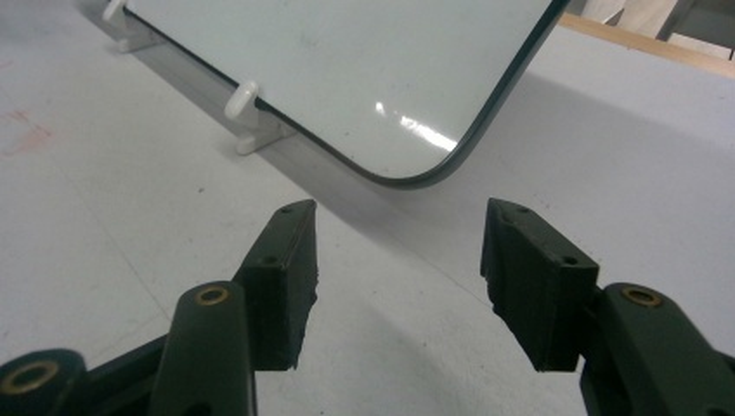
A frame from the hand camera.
Let me know whether the spot at (137, 314) is farther from the camera than 35 centimeters. Return a boolean.

false

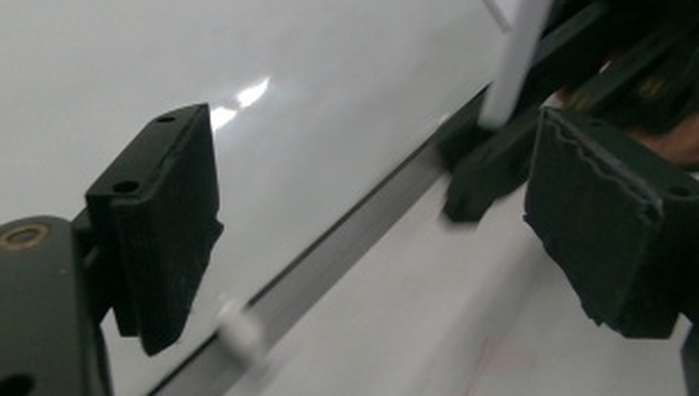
Let me know whether the spot at (397, 105) is farther from the camera than 60 centimeters. Return a boolean.

false

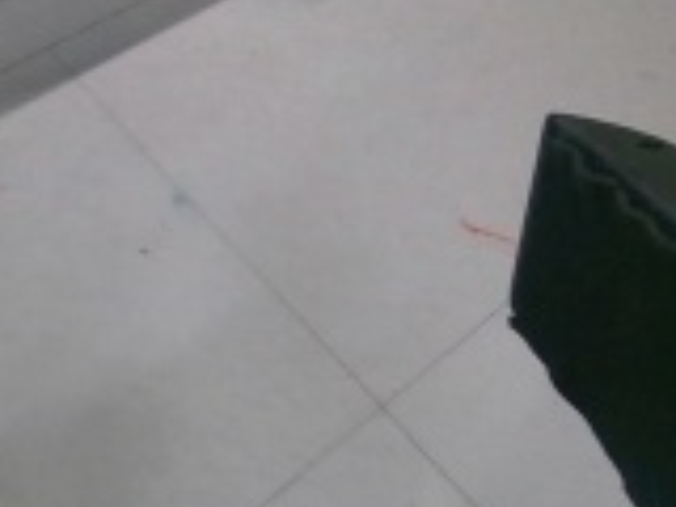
Let me know whether the spot at (526, 10) is farther from the camera than 10 centimeters. Return a boolean.

true

